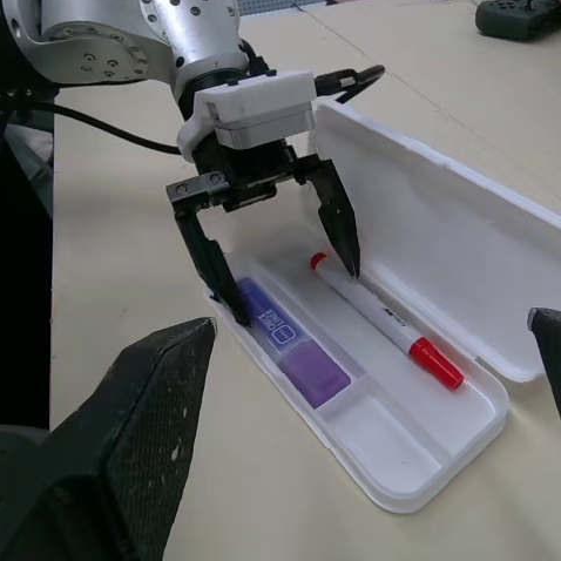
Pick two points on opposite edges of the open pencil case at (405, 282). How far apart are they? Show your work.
Physical size ≈ 15.5 cm
Edges: (313, 431), (475, 171)
Size in pixels = √((475 - 313)² + (431 - 171)²) = 306 px
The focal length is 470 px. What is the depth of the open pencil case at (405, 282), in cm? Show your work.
Distance = focal length × physical size / size in pixels = 470 × 15.5 / 306 = 23.8 cm
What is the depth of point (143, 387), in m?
0.067
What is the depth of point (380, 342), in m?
0.273
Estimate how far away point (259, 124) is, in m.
0.209
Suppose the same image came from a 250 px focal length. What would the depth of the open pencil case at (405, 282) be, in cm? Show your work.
Distance = focal length × physical size / size in pixels = 250 × 15.5 / 306 = 12.7 cm
